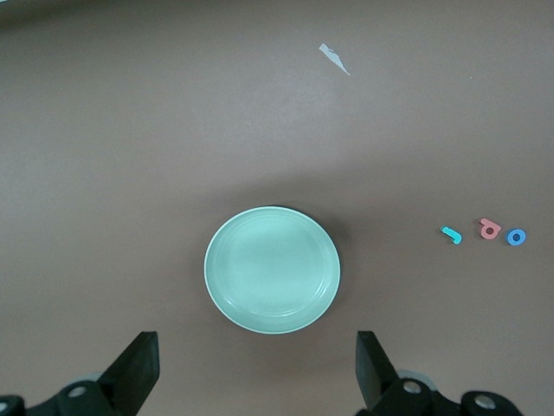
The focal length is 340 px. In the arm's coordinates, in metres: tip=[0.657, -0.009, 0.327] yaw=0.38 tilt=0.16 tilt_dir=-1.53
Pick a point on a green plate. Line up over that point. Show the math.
Green plate: at (271, 269)
Going straight down, the gripper lands at: (284, 199)
Offset right in the image ~ -0.021 m
Offset up in the image ~ -0.103 m
Image right, in the arm's axes = (cos(yaw), sin(yaw)) = (cos(0.38), sin(0.38)) = (0.929, 0.371)
Image up, in the arm's axes = (-sin(yaw), cos(yaw)) = (-0.371, 0.929)
Move = offset right * image right + offset up * image up = -0.021 * (0.929, 0.371) + (-0.103) * (-0.371, 0.929) = (0.019, -0.103) m
Target = tip + move = (0.657, -0.009) + (0.019, -0.103) = (0.676, -0.112) m
Length of the move = sqrt(0.019**2 + (-0.103)**2) = 0.105 m
Lined up before moving (within 0.02 m)? 0.105 >= 0.02, so no
